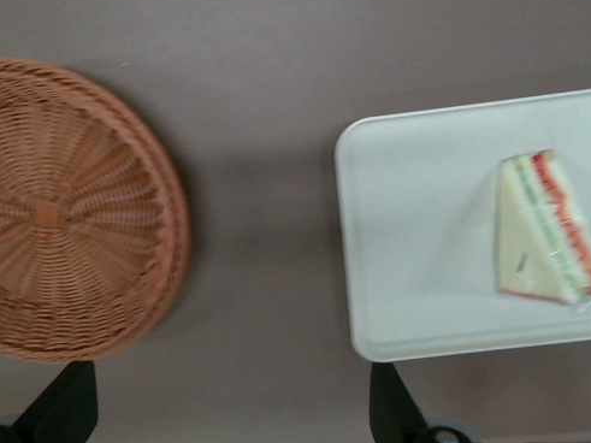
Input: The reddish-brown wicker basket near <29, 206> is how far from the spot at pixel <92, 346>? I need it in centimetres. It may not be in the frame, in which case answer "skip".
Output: 15.5
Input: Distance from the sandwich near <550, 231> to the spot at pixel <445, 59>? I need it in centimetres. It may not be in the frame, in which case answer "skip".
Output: 17.9
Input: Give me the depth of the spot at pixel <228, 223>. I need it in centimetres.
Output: 47.5
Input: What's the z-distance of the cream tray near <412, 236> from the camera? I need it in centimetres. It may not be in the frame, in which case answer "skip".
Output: 48.4
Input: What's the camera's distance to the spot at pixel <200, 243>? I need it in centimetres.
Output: 48.1
